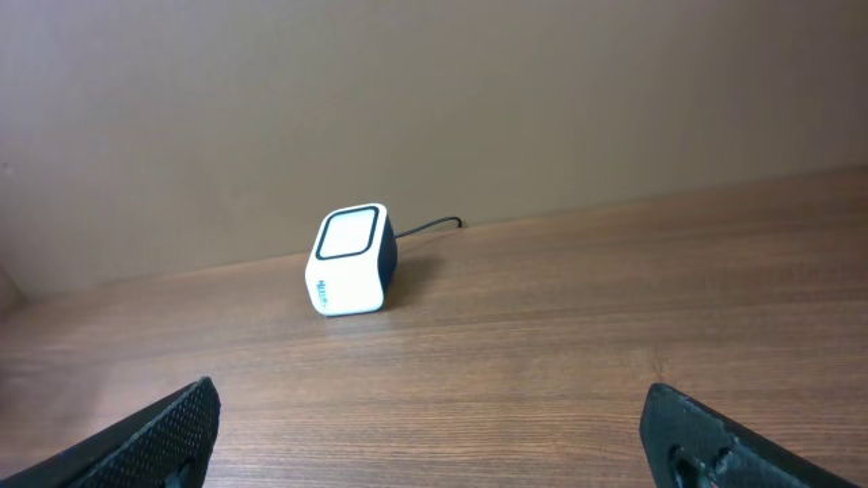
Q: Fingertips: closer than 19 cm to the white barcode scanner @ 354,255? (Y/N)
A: N
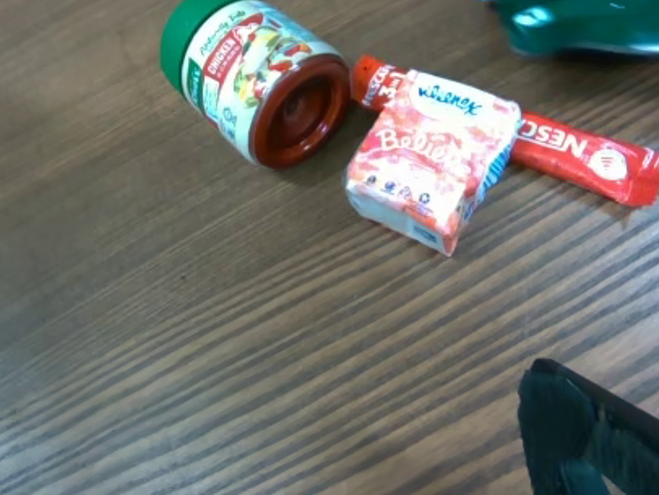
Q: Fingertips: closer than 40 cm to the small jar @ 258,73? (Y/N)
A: Y
